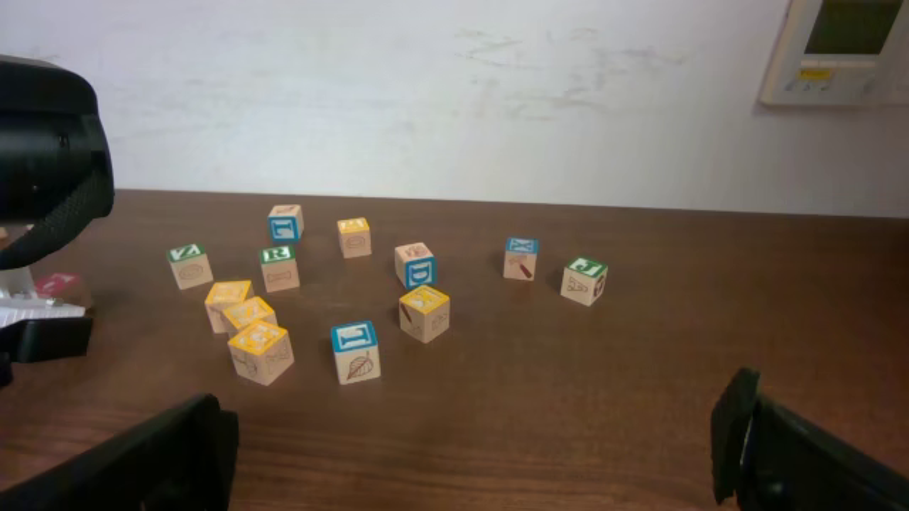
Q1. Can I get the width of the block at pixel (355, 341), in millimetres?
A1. Somewhere near 29 millimetres.

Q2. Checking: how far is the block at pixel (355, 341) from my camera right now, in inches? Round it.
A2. I'd say 13 inches.

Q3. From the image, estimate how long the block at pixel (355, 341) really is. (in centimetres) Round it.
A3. I'd guess 4 centimetres.

